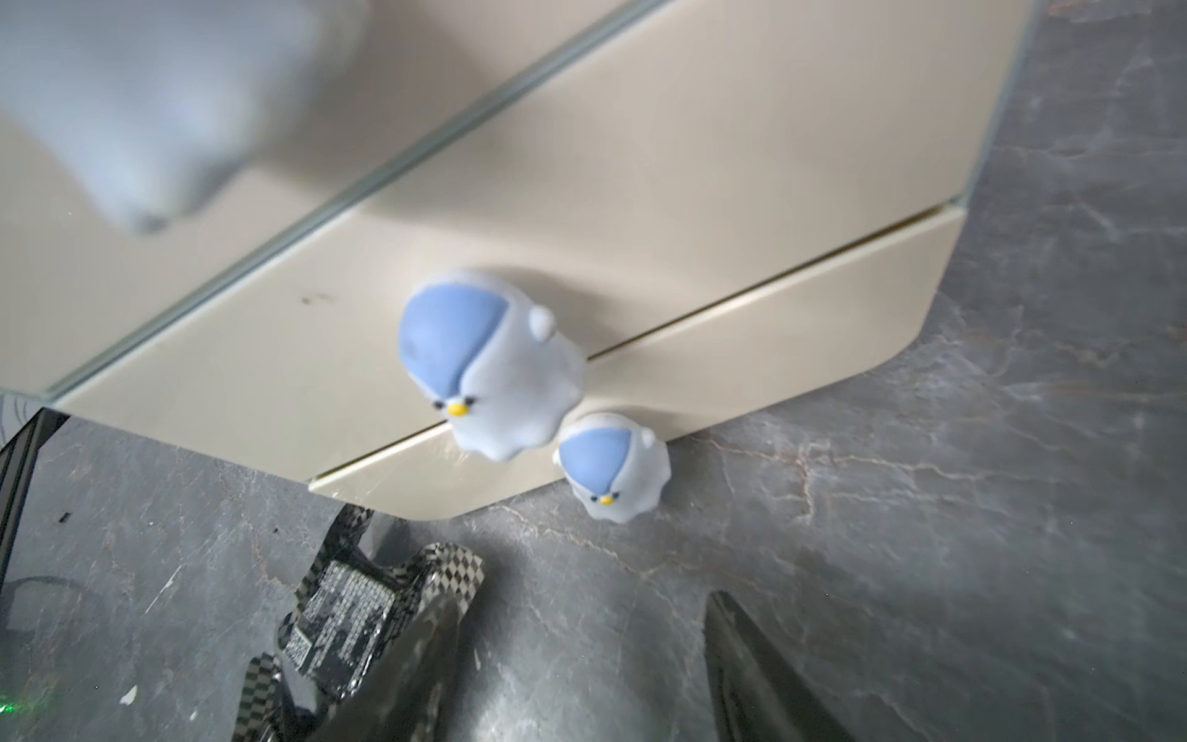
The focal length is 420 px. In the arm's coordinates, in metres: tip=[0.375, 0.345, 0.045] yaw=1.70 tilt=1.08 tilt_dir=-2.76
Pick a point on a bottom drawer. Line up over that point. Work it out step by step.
Bottom drawer: at (826, 320)
Spot straight below the gripper: (631, 615)
Offset right in the picture ≈ 0.063 m
Offset up in the picture ≈ 0.053 m
Picture right, in the arm's axes = (cos(yaw), sin(yaw)) = (cos(1.70), sin(1.70)) = (-0.129, 0.992)
Picture up, in the arm's axes = (-sin(yaw), cos(yaw)) = (-0.992, -0.129)
Move = offset right · picture right + offset up · picture up = 0.063 · (-0.129, 0.992) + 0.053 · (-0.992, -0.129) = (-0.061, 0.056) m
New position = tip + move = (0.375, 0.345) + (-0.061, 0.056) = (0.314, 0.401) m
Distance to move = √((-0.061)² + 0.056²) = 0.083 m
Lined up to begin with (within 0.02 m)? 0.083 ≥ 0.02, so no
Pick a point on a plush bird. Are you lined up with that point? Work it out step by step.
Plush bird: at (492, 364)
Spot straight below the gripper: (631, 615)
Offset right in the picture ≈ 0.009 m (as if seen from straight overhead; perspective puts the point's pixel left of the landing spot)
Offset up in the picture ≈ 0.028 m
Picture right, in the arm's axes = (cos(yaw), sin(yaw)) = (cos(1.70), sin(1.70)) = (-0.129, 0.992)
Picture up, in the arm's axes = (-sin(yaw), cos(yaw)) = (-0.992, -0.129)
Move = offset right · picture right + offset up · picture up = 0.009 · (-0.129, 0.992) + 0.028 · (-0.992, -0.129) = (-0.029, 0.005) m
New position = tip + move = (0.375, 0.345) + (-0.029, 0.005) = (0.346, 0.350) m
Distance to move = √((-0.029)² + 0.005²) = 0.029 m
Lined up (within 0.02 m)? 0.029 ≥ 0.02, so no
